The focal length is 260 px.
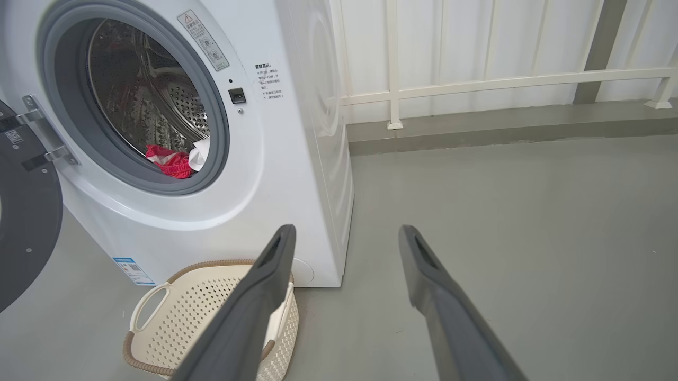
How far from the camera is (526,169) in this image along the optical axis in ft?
3.216

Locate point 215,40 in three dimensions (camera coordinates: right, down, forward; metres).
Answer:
(-0.173, -0.244, 0.358)

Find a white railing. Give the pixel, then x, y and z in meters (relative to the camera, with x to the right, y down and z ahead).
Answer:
(475,85), at (0.652, -0.601, 1.204)

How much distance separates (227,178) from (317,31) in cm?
33.8

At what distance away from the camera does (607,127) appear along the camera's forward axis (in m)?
1.060

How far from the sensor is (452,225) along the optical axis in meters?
0.792

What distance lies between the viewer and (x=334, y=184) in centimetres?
60.9

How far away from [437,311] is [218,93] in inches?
17.76

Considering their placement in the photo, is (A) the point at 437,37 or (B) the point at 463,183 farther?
(A) the point at 437,37

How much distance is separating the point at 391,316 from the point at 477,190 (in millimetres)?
591

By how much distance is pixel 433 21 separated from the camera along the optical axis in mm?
1115

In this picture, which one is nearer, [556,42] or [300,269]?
[300,269]

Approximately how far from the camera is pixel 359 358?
1.722ft

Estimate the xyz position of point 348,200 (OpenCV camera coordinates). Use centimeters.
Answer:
(3.2, -4.0, 82.7)

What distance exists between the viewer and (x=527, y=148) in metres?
1.109

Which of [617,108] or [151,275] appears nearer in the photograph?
[151,275]

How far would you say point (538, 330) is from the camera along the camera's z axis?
1.659 feet

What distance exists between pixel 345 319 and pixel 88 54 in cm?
74.4
